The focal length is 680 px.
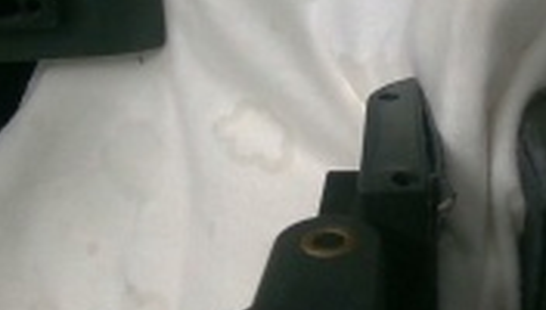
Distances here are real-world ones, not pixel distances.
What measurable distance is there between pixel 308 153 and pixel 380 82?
0.016m

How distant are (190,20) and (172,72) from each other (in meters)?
0.010

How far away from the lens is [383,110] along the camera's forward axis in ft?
0.300

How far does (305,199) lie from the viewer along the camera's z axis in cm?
10.6

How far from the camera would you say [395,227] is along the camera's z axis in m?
0.077

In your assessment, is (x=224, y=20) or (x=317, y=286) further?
(x=224, y=20)

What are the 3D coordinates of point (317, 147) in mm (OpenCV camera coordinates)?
(7, -1, 108)

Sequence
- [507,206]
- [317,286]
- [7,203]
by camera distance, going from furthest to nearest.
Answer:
[7,203]
[507,206]
[317,286]

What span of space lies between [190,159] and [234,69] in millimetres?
17

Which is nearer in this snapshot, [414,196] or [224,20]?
[414,196]

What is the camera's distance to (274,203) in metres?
0.108

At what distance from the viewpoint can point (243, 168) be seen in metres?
0.114

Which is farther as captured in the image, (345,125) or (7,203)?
(7,203)

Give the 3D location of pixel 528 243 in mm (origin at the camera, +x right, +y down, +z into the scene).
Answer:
(32, 11, 80)

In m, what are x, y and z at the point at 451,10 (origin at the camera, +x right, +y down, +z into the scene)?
(0.024, -0.019, 0.086)

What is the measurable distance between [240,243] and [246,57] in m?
0.033

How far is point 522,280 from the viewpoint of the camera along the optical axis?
0.084m

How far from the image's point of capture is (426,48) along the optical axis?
91 mm

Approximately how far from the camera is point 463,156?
0.287 ft

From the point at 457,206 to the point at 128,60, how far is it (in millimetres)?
70

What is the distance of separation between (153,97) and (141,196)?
0.059ft

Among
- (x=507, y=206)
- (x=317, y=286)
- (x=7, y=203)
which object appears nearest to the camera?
(x=317, y=286)

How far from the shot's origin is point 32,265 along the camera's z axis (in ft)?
0.420
